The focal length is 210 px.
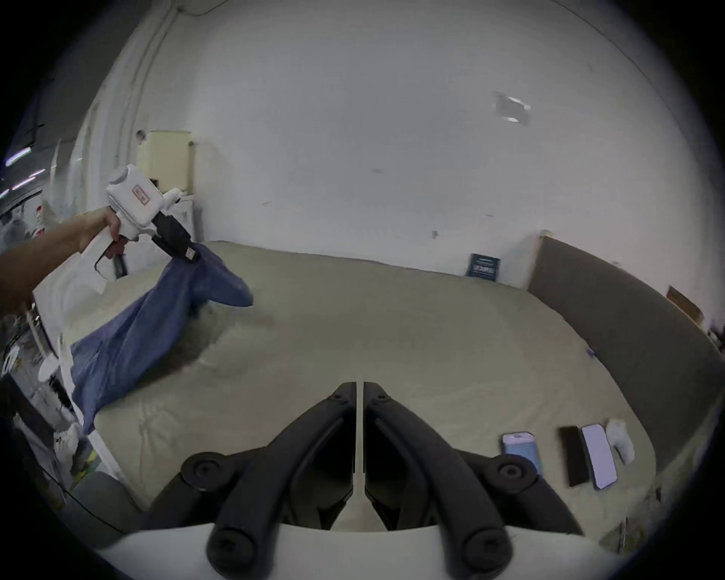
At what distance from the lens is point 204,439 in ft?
0.699

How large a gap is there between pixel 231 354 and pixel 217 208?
4.252ft

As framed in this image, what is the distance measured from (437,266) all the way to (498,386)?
0.806m

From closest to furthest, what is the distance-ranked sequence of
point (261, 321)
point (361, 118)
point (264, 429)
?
point (264, 429), point (261, 321), point (361, 118)

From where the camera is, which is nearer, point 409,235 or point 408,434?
point 408,434

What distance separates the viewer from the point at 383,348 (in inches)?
18.79

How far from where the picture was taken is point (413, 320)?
1.958 feet

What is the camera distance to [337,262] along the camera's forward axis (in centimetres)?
102.9

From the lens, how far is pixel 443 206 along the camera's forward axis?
3.195 ft

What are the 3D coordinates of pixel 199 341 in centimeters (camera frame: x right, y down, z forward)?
(-38.4, 11.9, 40.1)

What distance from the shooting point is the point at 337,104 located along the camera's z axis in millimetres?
839

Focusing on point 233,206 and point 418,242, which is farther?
point 233,206

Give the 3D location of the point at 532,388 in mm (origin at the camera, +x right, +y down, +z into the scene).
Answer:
(381, 221, 350)

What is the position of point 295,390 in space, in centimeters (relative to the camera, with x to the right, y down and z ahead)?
(-12.0, 17.7, 34.2)

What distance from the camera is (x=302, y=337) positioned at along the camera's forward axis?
482mm

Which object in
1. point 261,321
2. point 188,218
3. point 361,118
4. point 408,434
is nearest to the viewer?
point 408,434

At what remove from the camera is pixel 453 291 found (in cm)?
83.2

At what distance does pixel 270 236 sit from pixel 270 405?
1.114 meters

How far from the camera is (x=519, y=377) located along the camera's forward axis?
0.387 meters

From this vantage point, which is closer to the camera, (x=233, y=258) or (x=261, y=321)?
(x=261, y=321)

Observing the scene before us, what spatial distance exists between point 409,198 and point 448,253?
0.349 m

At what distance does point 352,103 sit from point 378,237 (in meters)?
0.746

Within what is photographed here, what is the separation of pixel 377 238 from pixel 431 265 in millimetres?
324
